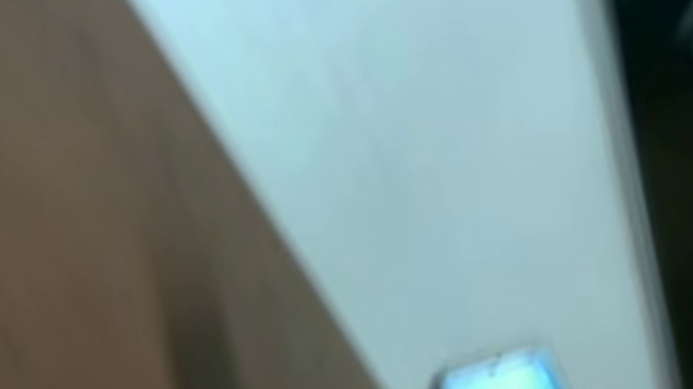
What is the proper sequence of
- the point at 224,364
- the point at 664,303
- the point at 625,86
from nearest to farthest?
the point at 224,364 < the point at 625,86 < the point at 664,303

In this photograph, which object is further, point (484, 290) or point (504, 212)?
point (484, 290)

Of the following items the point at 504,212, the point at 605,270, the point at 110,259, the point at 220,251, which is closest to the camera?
the point at 110,259

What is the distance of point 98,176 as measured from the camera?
43.8cm

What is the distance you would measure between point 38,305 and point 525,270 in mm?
569

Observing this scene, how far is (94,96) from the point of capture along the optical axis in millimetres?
463

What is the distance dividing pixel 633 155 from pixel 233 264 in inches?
16.49

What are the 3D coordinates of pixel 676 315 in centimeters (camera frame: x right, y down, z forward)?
(42.9, 16.0, 86.4)

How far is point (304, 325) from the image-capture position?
0.697m

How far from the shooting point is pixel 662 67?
0.621 metres

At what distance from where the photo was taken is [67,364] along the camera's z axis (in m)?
0.357

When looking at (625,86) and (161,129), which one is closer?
(161,129)

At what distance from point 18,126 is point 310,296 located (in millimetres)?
427

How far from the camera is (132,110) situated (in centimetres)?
50.3

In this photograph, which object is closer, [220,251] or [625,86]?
[220,251]

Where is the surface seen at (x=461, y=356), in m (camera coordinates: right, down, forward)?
(0.152, 0.220, 0.866)

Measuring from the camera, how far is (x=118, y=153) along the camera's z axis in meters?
0.468

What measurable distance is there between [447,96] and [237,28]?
8.23 inches

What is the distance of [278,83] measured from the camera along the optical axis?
0.624 meters

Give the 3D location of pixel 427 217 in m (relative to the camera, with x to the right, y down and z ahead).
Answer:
(0.088, 0.027, 0.722)

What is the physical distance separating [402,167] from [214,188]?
0.203m

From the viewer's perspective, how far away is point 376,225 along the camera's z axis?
2.394 ft

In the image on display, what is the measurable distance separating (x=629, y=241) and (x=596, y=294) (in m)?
0.086
